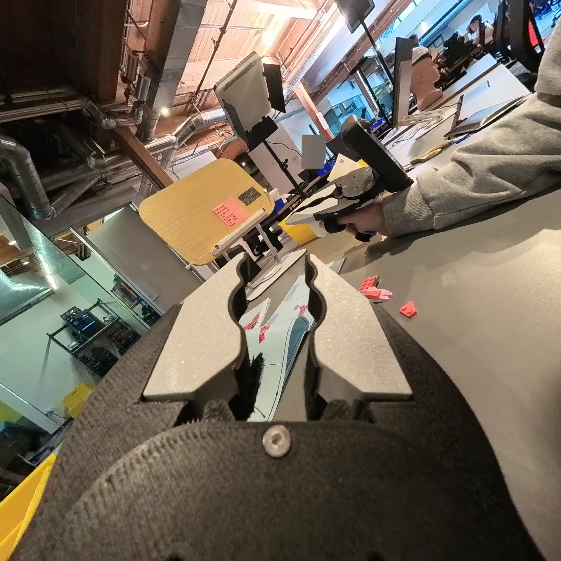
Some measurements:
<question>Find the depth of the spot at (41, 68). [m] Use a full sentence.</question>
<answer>The depth at the spot at (41, 68) is 2.49 m.</answer>
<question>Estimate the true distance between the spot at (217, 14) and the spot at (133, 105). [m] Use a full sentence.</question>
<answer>The straight-line distance between the spot at (217, 14) and the spot at (133, 105) is 2.17 m.</answer>
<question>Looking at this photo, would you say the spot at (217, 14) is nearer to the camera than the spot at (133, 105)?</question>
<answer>no</answer>
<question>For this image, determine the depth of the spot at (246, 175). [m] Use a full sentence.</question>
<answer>The distance from the camera to the spot at (246, 175) is 0.75 m.</answer>
